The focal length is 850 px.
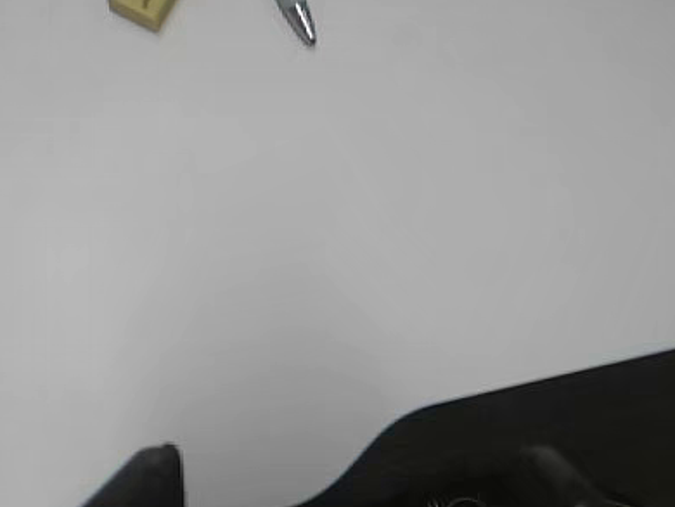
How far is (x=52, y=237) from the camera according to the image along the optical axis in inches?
12.67

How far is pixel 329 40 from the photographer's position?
36.2 centimetres

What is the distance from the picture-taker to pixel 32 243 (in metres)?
0.320

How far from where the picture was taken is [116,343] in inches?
12.44

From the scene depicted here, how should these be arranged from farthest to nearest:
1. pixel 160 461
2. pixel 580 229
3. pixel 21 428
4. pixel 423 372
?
pixel 580 229, pixel 423 372, pixel 21 428, pixel 160 461

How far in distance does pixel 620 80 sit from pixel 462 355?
0.477 feet

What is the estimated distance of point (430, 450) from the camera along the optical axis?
1.122 metres

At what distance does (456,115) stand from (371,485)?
810mm

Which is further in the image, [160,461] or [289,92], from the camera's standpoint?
[289,92]

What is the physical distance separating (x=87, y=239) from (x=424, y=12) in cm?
17.3

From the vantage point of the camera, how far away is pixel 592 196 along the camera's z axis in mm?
365

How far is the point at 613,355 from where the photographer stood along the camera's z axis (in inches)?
13.75

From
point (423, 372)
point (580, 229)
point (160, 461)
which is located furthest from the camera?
point (580, 229)

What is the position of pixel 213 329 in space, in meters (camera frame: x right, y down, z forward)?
(-0.047, 0.029, 0.323)

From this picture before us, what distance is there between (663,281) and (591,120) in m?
0.076

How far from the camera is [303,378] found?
1.065ft

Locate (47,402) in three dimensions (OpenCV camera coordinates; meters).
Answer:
(-0.105, 0.054, 0.307)

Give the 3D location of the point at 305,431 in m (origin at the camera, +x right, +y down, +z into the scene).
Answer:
(-0.012, 0.067, 0.320)

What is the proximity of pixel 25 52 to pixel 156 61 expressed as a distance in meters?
0.051

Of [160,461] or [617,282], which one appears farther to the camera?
[617,282]

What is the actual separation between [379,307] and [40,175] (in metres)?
0.141

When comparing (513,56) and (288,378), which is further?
(513,56)

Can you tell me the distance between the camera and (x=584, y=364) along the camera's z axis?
0.346 metres
